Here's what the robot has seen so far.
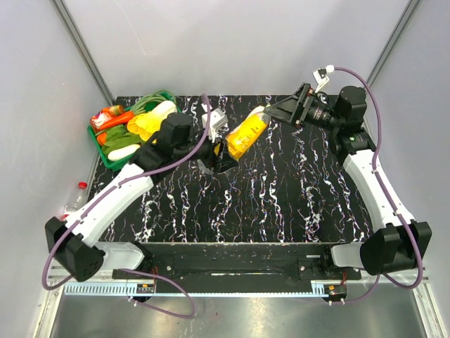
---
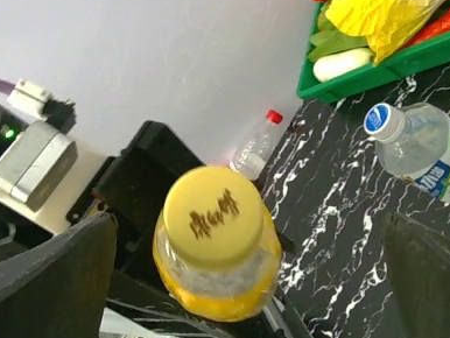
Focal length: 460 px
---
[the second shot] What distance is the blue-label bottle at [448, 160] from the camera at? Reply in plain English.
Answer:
The blue-label bottle at [448, 160] sits about 386 millimetres away.
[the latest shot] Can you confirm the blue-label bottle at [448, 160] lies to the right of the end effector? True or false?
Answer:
True.
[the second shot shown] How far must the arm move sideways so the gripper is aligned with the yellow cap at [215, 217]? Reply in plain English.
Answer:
Something like 10 millimetres to the left.
